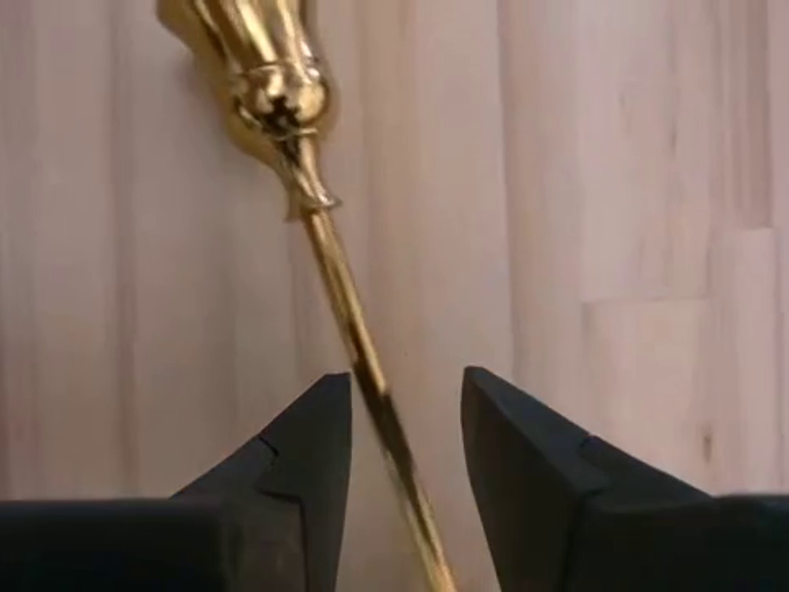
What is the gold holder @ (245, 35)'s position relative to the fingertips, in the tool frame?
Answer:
left 2.9 centimeters, up 6.6 centimeters and back 0.1 centimeters
